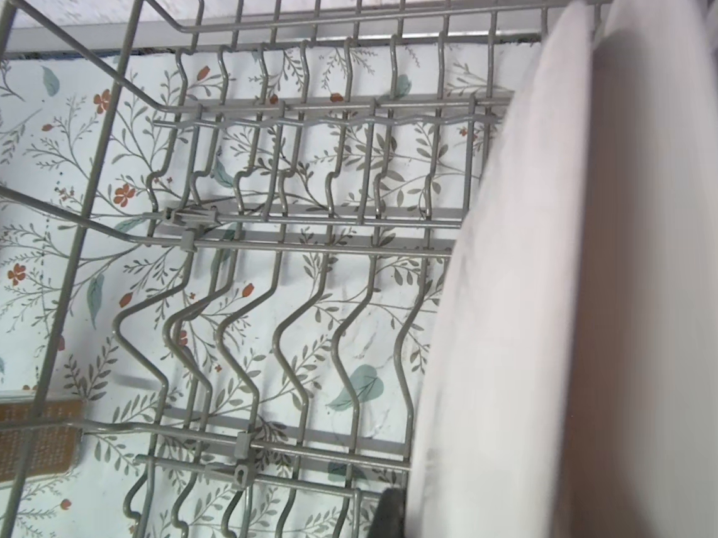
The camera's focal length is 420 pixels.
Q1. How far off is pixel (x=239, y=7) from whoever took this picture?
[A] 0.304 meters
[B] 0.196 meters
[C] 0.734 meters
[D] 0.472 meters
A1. A

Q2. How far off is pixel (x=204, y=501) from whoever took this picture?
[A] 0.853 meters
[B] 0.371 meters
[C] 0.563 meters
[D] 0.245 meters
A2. D

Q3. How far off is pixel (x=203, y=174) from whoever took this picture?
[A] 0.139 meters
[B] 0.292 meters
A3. B

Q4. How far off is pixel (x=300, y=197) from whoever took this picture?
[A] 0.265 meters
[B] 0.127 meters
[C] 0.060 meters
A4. A

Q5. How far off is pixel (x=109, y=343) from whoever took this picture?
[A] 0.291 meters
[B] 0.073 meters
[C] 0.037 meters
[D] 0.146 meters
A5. A

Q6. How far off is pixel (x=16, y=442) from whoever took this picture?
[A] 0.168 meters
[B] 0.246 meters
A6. B

